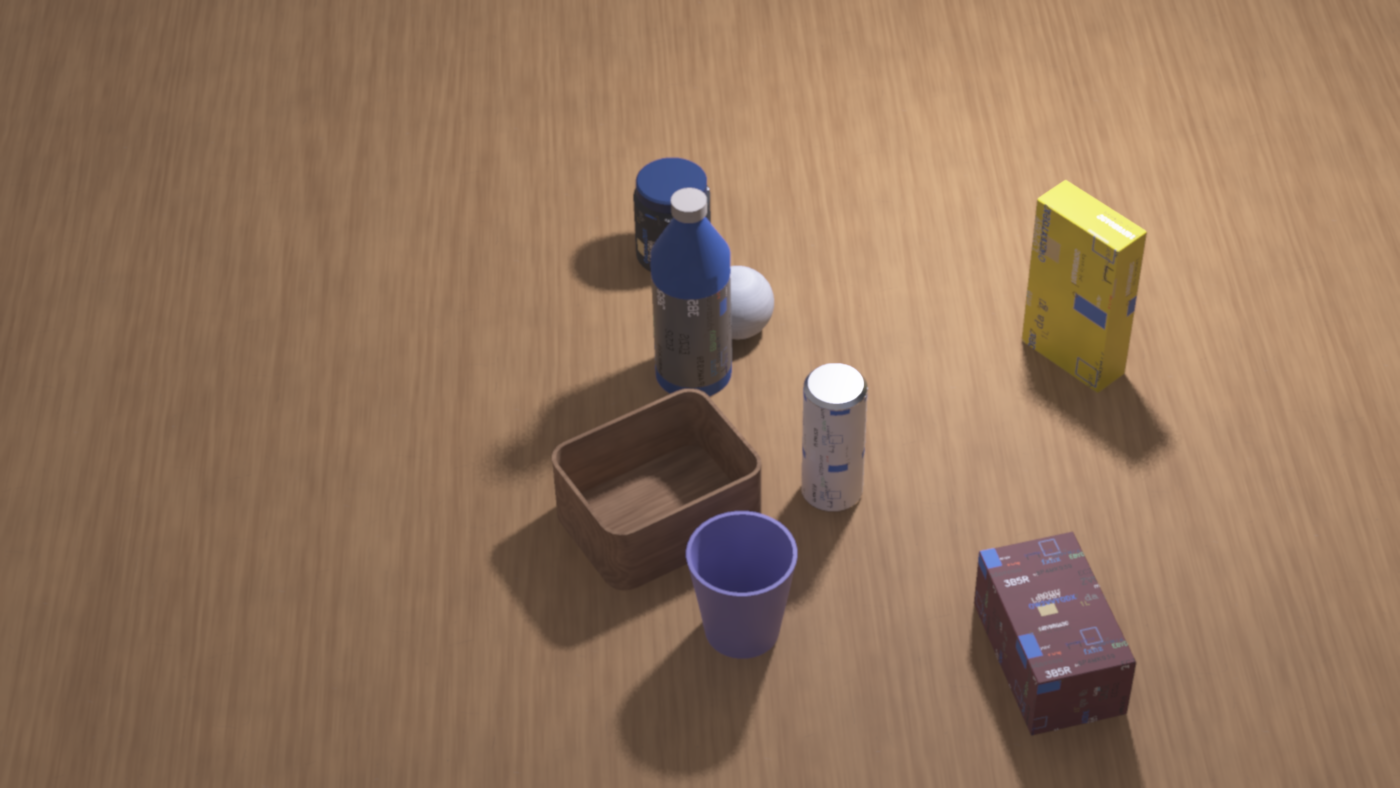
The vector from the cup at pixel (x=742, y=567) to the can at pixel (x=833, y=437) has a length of 0.13 meters.
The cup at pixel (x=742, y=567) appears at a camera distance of 1.96 meters.
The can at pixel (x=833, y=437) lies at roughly 1.98 meters from the camera.
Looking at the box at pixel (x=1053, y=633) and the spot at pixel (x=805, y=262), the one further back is the spot at pixel (x=805, y=262).
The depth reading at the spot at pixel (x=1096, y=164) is 2.36 meters.
